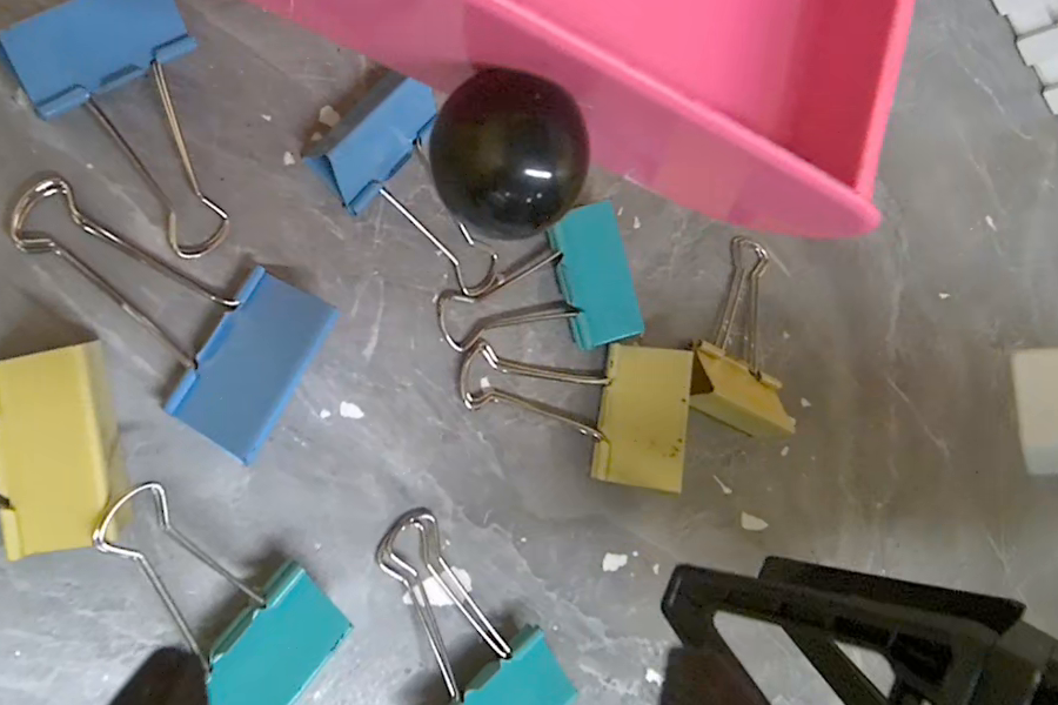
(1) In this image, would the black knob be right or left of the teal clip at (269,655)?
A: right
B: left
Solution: A: right
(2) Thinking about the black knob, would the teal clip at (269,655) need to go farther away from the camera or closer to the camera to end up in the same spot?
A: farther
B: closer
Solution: B: closer
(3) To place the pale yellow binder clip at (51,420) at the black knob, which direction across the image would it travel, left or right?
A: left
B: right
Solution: B: right
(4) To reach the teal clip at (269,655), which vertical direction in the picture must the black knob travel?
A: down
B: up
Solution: A: down
